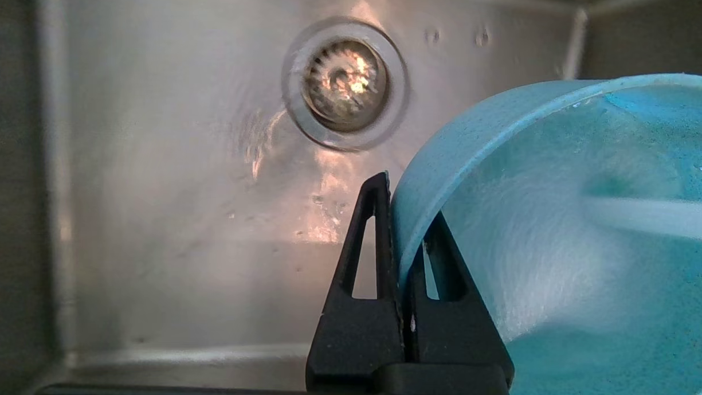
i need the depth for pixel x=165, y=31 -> Estimated at 27.7 cm.
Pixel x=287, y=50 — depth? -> About 29.7 cm.
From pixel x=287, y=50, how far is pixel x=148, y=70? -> Straight line: 10.5 cm.
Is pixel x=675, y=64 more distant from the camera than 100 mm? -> Yes
